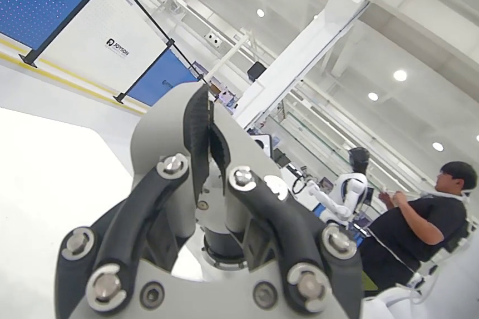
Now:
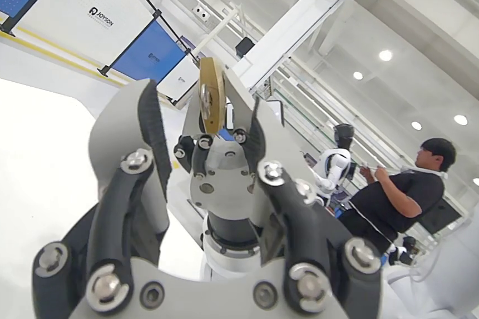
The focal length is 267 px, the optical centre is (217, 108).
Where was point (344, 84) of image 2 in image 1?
[359, 106]
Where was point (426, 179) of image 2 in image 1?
[446, 204]
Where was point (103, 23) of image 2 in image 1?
[119, 53]
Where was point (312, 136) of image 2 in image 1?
[329, 160]
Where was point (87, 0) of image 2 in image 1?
[105, 32]
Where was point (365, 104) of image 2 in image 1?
[382, 125]
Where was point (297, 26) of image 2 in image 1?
[308, 50]
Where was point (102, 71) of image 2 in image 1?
[118, 98]
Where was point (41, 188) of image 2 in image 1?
[58, 218]
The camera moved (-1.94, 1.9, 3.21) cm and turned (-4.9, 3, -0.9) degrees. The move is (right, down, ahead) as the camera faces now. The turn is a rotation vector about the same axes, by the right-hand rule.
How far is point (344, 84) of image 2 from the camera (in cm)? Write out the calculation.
Match in image 1: (359, 106)
Lens distortion: small
With the camera's turn undone = (359, 106) rotated by (4.9, -3, 0.9) degrees = (342, 86)
Parallax in x = 342 - 344 = -2 px, too small to triangulate
Depth by eye ≈ 687.8 cm
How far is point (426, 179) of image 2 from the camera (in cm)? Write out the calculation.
Match in image 1: (446, 204)
Lens distortion: too large to triangulate
Depth by eye ≈ 184.7 cm
